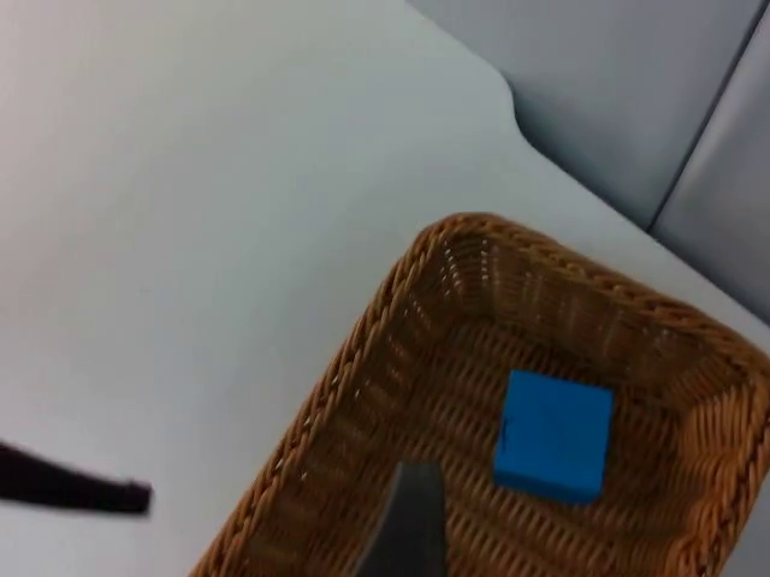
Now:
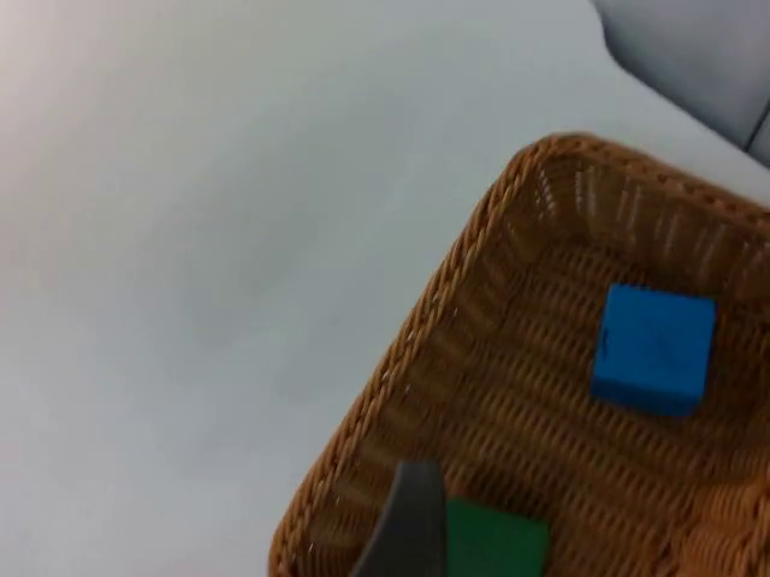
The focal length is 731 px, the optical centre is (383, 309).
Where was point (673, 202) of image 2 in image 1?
[574, 286]
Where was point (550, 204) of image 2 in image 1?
[456, 282]
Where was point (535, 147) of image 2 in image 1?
[441, 224]
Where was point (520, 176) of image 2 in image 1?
[425, 253]
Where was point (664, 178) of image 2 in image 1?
[566, 263]
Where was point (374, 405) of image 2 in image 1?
[265, 498]
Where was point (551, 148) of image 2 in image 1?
[457, 227]
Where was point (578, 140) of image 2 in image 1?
[483, 220]
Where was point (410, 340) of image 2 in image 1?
[307, 425]
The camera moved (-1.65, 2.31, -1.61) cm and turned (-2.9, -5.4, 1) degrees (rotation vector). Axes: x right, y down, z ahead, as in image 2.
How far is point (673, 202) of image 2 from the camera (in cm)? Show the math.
Match in image 1: (574, 286)
Lens distortion: small
Without the rotation = (574, 286) rotated by (2.9, 5.4, -1) degrees = (650, 244)
Shift in y = 244 − 202 = 42 px
Pixels from centre = 244 − 309 = -65 px
Depth = (focal length × move down − pixels from centre × move ahead) ÷ shift = (731 × 2.31 − (-65) × (-1.61)) ÷ 42 = (1688.61 − 104.65) ÷ 42 = 1583.96 ÷ 42 = 37.7 cm
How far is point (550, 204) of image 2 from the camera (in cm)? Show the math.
Match in image 1: (456, 282)
Lens distortion: small
Without the rotation = (456, 282) rotated by (2.9, 5.4, -1) degrees = (526, 242)
Shift in y = 242 − 204 = 38 px
Pixels from centre = 242 − 309 = -67 px
Depth = (focal length × move down − pixels from centre × move ahead) ÷ shift = (731 × 2.31 − (-67) × (-1.61)) ÷ 38 = (1688.61 − 107.87) ÷ 38 = 1580.74 ÷ 38 = 41.6 cm
